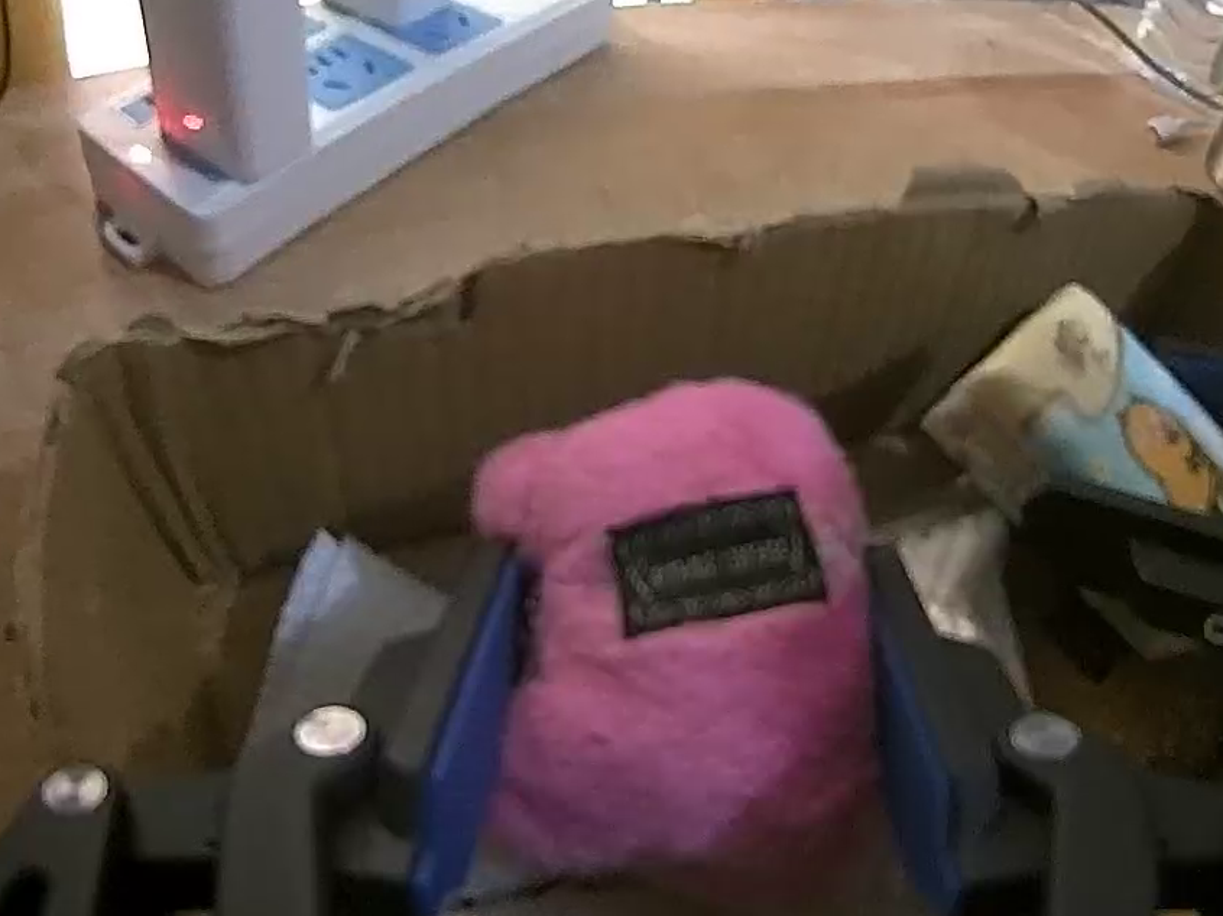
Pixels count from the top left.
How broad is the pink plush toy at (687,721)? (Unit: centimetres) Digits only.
4.0
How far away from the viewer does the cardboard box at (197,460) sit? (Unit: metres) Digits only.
0.126
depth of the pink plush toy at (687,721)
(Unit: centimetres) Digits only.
9.0
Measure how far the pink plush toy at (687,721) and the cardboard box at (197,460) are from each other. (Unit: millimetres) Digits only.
89
